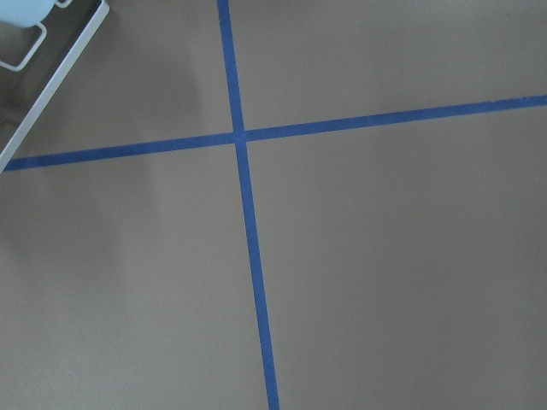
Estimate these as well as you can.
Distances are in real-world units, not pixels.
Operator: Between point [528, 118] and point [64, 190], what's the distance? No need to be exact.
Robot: 43 centimeters
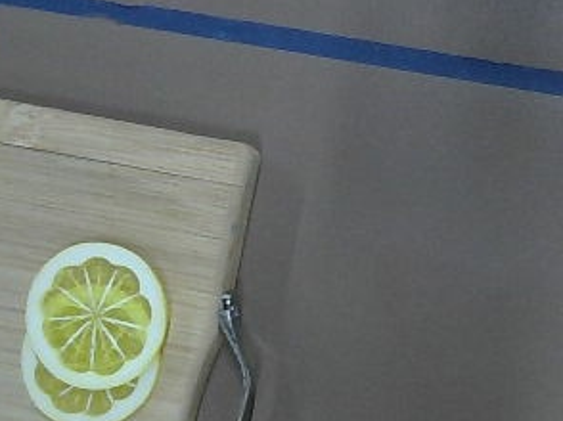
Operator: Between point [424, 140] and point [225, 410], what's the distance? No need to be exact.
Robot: 14 centimeters
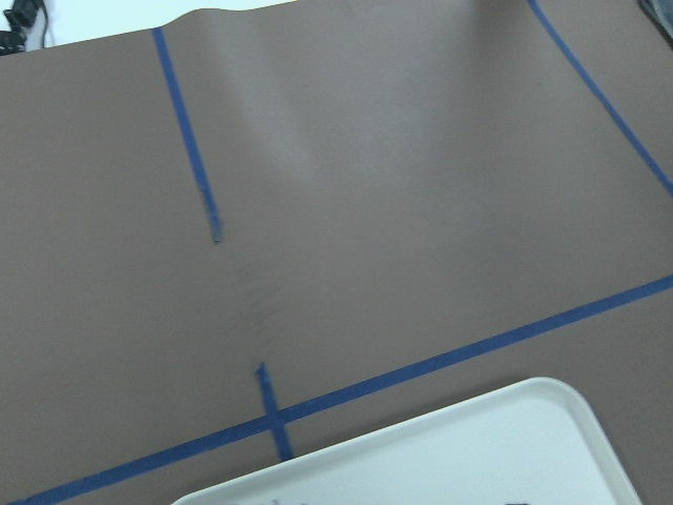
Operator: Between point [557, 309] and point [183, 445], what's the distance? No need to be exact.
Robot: 30 centimeters
